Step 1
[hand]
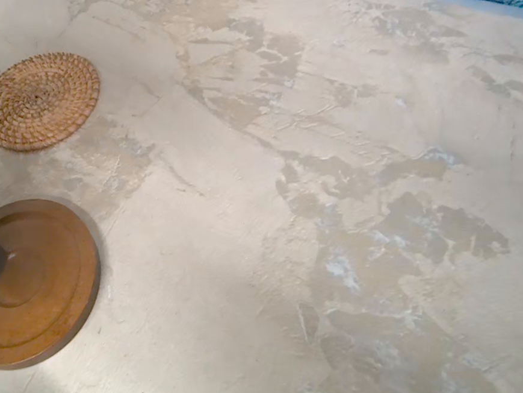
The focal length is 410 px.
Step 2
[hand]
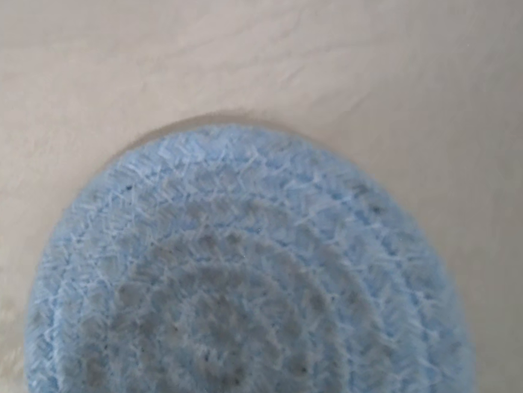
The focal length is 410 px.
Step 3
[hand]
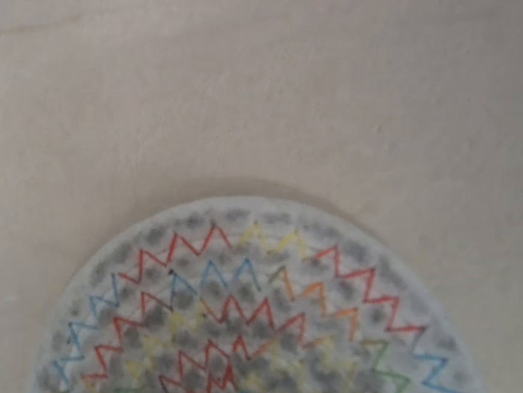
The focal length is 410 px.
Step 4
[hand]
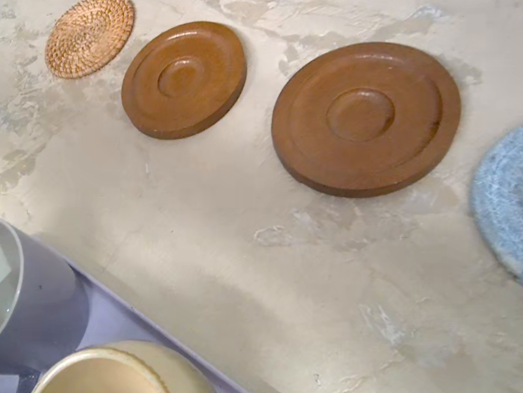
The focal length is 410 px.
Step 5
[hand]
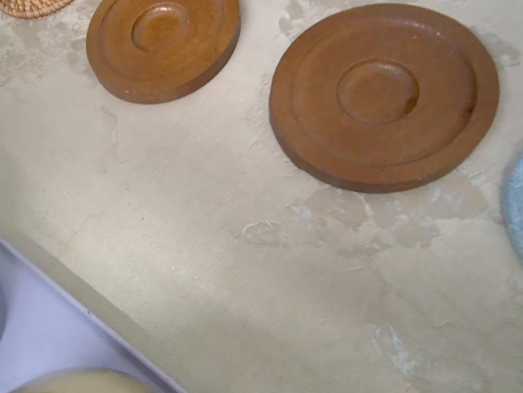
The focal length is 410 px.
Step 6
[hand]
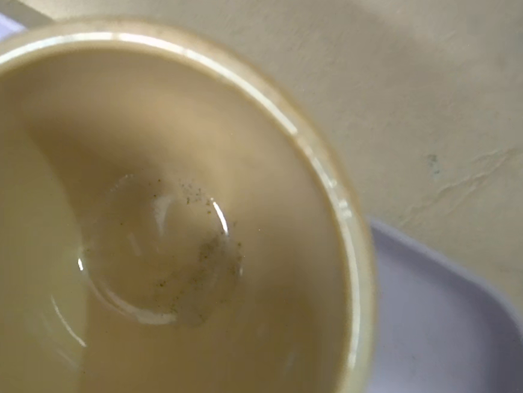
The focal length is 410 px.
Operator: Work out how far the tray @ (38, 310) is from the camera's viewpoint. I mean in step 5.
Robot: 0.214 m
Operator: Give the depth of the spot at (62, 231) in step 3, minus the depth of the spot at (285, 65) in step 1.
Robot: -0.254 m
